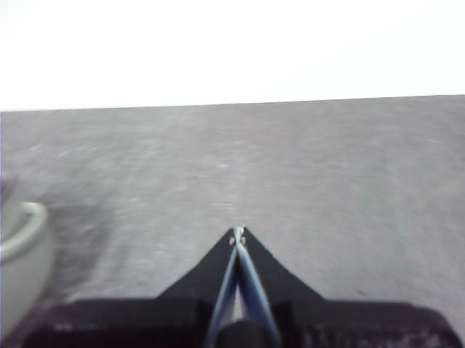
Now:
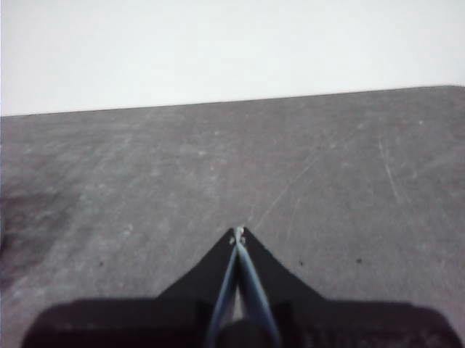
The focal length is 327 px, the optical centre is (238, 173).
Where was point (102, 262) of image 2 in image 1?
[141, 282]
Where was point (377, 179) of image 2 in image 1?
[384, 206]
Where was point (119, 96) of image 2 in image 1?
[142, 95]
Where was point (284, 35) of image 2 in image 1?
[304, 42]
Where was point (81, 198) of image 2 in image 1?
[117, 212]
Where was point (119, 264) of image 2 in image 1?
[156, 283]
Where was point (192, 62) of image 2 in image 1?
[213, 66]
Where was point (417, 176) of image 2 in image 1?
[421, 205]
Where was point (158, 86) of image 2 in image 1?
[179, 87]
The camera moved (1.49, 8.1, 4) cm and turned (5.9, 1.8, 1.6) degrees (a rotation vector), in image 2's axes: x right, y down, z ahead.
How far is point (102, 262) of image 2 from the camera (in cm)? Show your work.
Same point in image 1: (141, 282)
Lens distortion: small
With the camera's turn undone = (141, 282) rotated by (-5.9, -1.8, -1.6) degrees = (129, 325)
Shift in y = 325 - 262 = 63 px
Pixels from centre = 325 - 173 = 152 px
Depth = (focal length * move down - pixels from centre * move ahead) / shift = (327 * 8.1 - 152 * 4) / 63 = (2648.7 - 608) / 63 = 2040.7 / 63 = 32.4 cm
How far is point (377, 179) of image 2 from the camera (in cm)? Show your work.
Same point in image 1: (384, 206)
Lens distortion: small
With the camera's turn undone = (384, 206) rotated by (-5.9, -1.8, -1.6) degrees = (375, 236)
Shift in y = 236 - 179 = 57 px
Pixels from centre = 236 - 173 = 63 px
Depth = (focal length * move down - pixels from centre * move ahead) / shift = (327 * 8.1 - 63 * 4) / 57 = (2648.7 - 252) / 57 = 2396.7 / 57 = 42.0 cm
